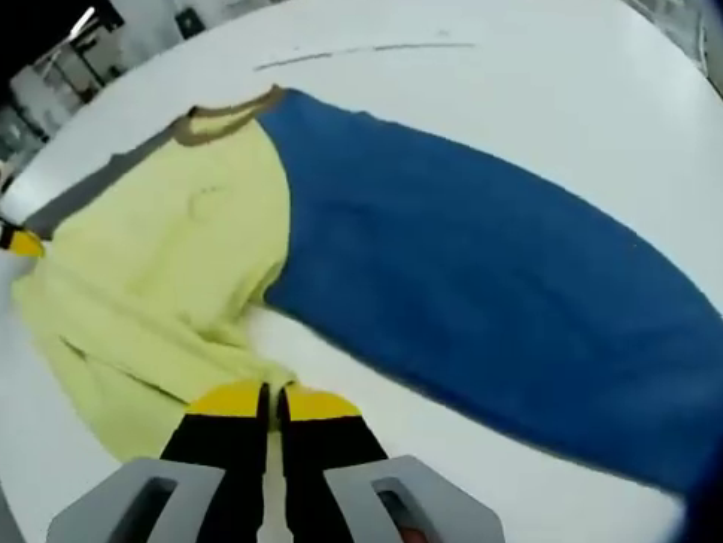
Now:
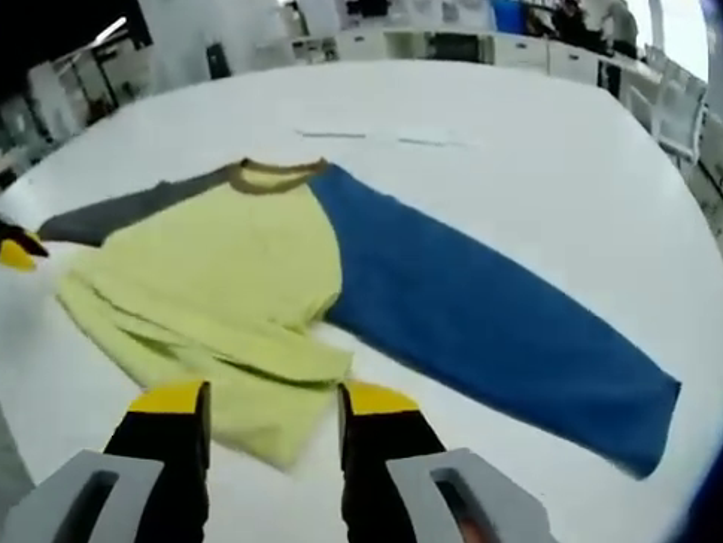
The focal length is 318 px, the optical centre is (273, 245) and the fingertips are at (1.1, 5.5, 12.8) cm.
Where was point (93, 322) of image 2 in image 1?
[43, 335]
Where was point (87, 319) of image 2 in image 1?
[39, 332]
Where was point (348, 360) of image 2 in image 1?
[284, 364]
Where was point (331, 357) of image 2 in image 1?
[248, 365]
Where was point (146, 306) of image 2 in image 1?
[80, 309]
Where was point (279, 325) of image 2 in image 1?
[189, 327]
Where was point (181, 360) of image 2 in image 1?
[102, 376]
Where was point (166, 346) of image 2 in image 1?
[92, 359]
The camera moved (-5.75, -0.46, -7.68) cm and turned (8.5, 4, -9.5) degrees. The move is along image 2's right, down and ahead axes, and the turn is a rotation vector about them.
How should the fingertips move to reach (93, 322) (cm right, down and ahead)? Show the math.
Same point in image 1: (43, 335)
Lens distortion: too large to triangulate
Depth by eye: about 27.8 cm
Right of the camera: about -18.3 cm
Down from the camera: about 7.8 cm
Offset = (right, down, depth) - fingertips = (-18.3, 7.8, 27.8) - (1.1, 5.5, 12.8) = (-19.4, 2.3, 15.0) cm
Between the fingers? no
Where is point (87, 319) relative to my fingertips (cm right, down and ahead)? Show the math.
Same point in image 1: (39, 332)
Lens distortion: too large to triangulate
Depth by eye: about 28.5 cm
Right of the camera: about -19.5 cm
Down from the camera: about 7.8 cm
Offset = (right, down, depth) - fingertips = (-19.5, 7.8, 28.5) - (1.1, 5.5, 12.8) = (-20.6, 2.3, 15.7) cm
Between the fingers? no
